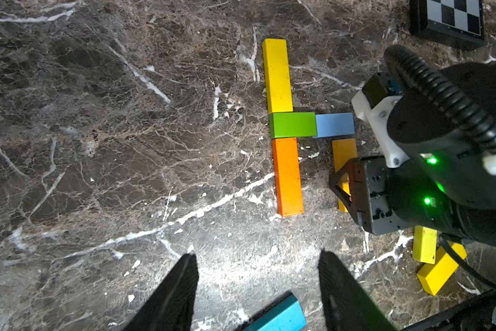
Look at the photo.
[request] Looking at this photo, what's the depth of the blue block near (335, 125) (inches)? Reply in plain English.
[reply] The blue block near (335, 125) sits 12.1 in from the camera.
[request] If the gripper were to line up with the blue block near (335, 125), would it shift left or right? Reply in plain English.
[reply] The blue block near (335, 125) lies to the gripper's right.
